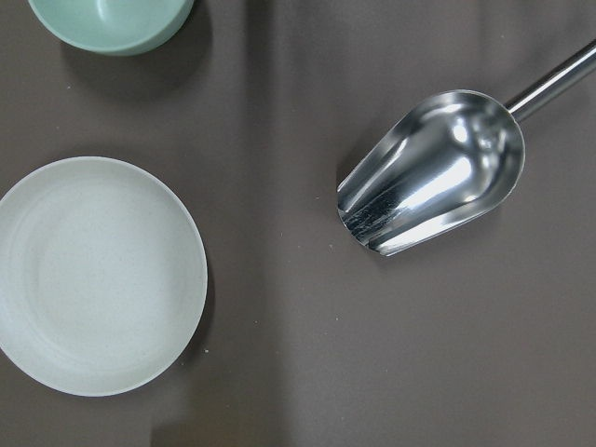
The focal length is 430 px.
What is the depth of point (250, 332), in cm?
37.3
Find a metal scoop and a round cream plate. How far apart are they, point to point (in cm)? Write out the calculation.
Metal scoop: pixel (448, 163), depth ~ 33.7 cm
Round cream plate: pixel (104, 264), depth ~ 37.4 cm
Gap in the image plane ~ 29.8 cm
Depth gap = 37.4 - 33.7 = 3.7 cm
Straight-line distance = sqrt(gap in the image plane**2 + depth gap**2) = sqrt(29.8**2 + 3.7**2) = 30.0 cm
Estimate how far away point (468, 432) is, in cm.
36.9
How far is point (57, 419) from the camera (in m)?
0.384
